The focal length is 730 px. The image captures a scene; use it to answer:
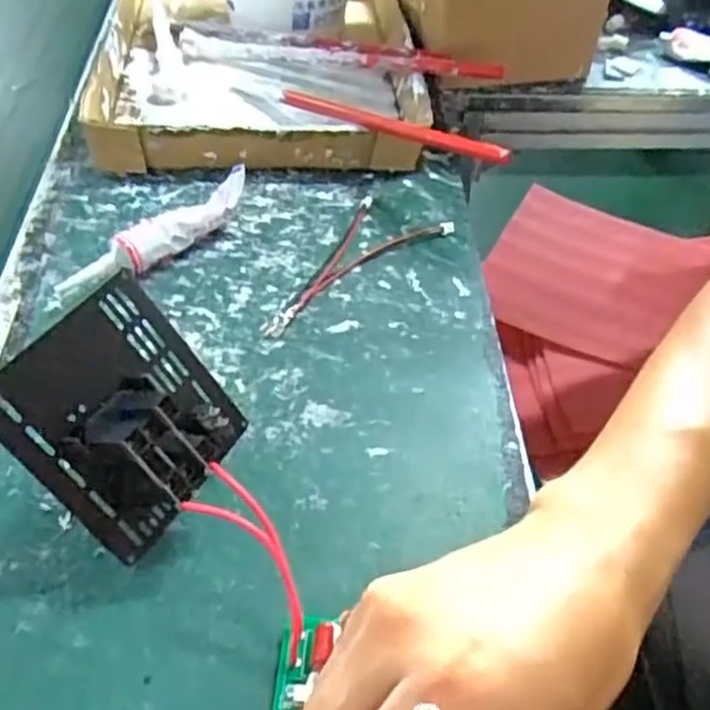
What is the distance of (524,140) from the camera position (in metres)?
0.650

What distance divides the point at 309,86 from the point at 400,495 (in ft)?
1.310

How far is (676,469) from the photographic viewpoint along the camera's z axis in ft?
0.864

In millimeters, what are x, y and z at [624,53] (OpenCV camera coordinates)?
(242, -272, 632)

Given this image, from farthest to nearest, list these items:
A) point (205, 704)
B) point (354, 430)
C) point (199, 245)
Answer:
point (199, 245), point (354, 430), point (205, 704)

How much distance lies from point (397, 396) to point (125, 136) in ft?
0.863

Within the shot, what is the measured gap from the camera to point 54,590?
0.317 metres

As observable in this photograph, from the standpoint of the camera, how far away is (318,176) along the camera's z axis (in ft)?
1.682

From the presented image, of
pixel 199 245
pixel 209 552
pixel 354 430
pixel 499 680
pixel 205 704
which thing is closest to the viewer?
pixel 499 680

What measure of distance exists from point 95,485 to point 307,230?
227mm

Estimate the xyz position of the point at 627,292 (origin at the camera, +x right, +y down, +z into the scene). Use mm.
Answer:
(394, -90, 1025)

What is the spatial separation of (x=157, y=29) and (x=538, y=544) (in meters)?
0.562

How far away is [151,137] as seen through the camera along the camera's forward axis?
1.621 ft

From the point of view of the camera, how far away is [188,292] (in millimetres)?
435

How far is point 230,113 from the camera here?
58.9 cm

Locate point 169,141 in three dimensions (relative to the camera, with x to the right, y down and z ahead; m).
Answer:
(-0.125, -0.145, 0.497)

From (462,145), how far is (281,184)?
5.40 inches

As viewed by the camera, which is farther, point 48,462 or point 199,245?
point 199,245

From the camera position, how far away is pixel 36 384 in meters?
0.304

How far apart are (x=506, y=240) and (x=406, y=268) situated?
0.703 meters

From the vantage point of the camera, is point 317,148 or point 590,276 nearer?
point 317,148

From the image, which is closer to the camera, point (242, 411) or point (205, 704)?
point (205, 704)

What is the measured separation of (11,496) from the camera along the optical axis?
343mm
